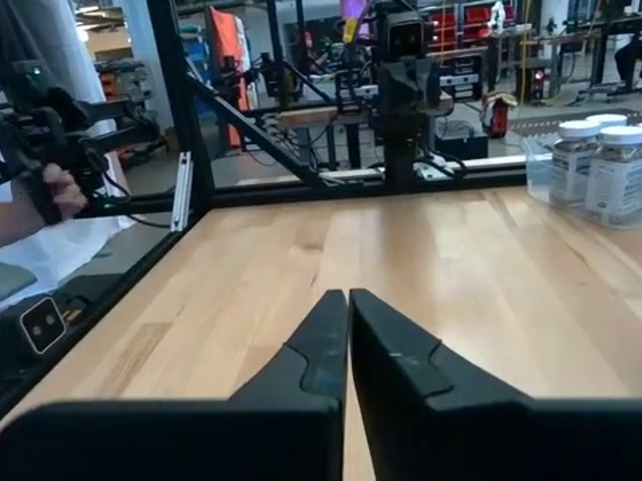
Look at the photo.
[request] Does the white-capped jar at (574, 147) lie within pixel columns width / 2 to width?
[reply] yes
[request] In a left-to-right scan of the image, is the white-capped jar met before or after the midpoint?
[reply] after
